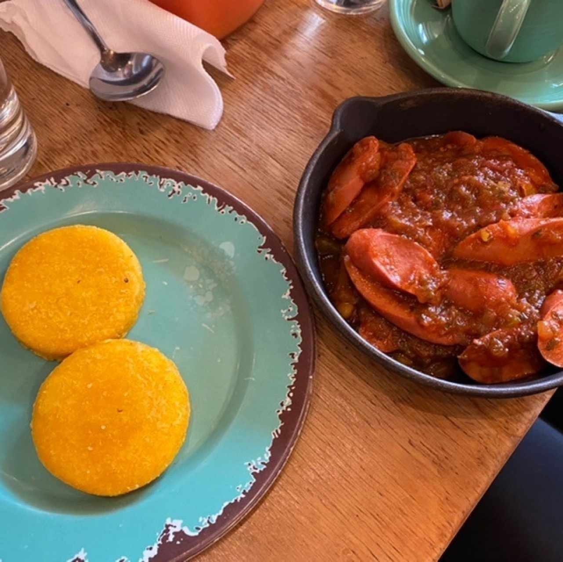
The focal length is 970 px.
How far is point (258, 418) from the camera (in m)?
0.485
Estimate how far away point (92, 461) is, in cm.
45.6
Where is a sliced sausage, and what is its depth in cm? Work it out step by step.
Location: (399, 309)
Edges: (344, 262), (454, 344)
Size in pixels = sqrt((454 - 344)**2 + (344 - 262)**2) = 137 px
Actual size ~ 7.0 cm
Distance = focal length * actual size / size in pixels = 970 * 7.0 / 137 = 49.6 cm
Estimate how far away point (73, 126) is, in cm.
59.5
